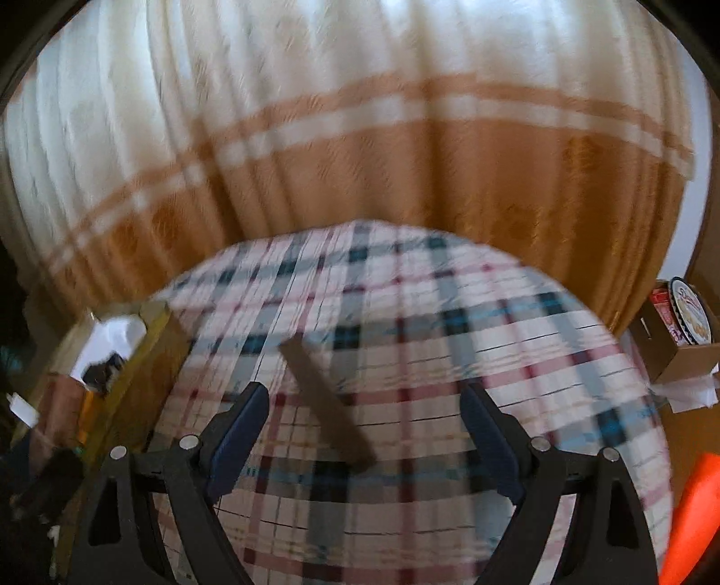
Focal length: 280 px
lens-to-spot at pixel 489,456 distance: 78mm.
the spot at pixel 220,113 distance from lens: 284mm.
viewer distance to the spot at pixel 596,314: 441mm.
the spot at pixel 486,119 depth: 321mm.
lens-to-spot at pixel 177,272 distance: 447mm.
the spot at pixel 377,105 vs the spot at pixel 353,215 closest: The spot at pixel 377,105.
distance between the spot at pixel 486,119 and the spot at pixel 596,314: 454mm.
